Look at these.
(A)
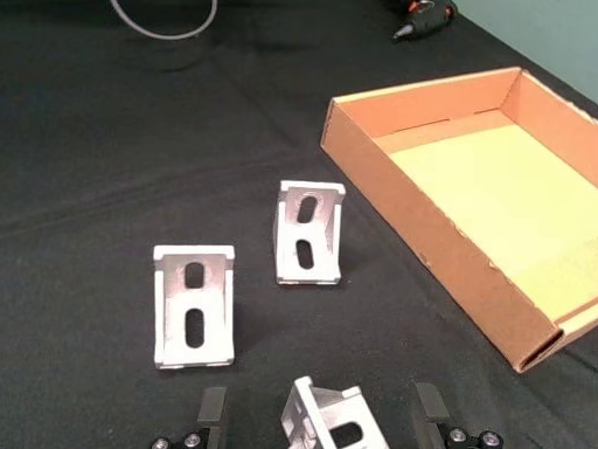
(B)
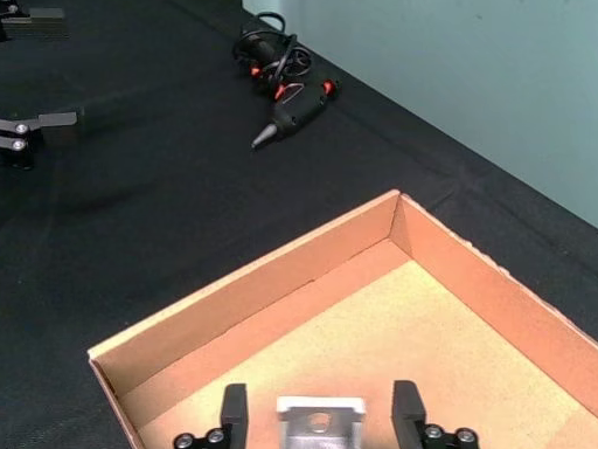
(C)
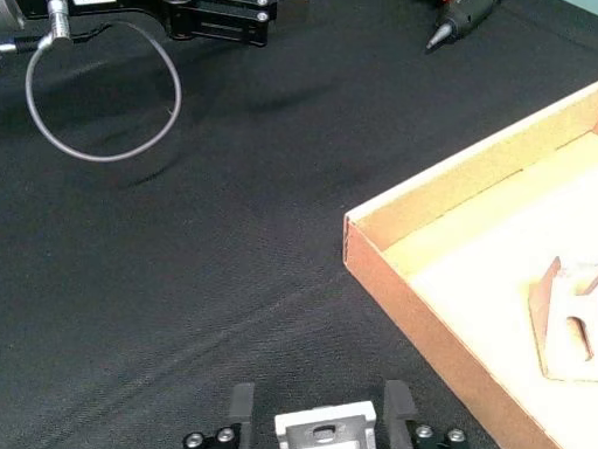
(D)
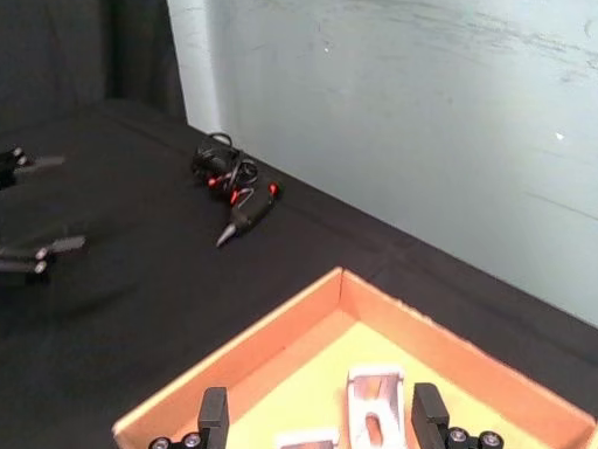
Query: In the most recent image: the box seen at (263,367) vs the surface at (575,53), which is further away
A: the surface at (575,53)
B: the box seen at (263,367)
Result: A
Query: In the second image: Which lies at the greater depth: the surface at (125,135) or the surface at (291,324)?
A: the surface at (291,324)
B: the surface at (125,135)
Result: B
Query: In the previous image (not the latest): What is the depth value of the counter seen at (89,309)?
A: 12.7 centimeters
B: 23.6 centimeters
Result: B
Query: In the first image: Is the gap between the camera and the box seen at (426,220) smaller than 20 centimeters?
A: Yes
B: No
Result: B
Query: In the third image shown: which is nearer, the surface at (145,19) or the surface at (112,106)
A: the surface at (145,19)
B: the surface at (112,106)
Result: B
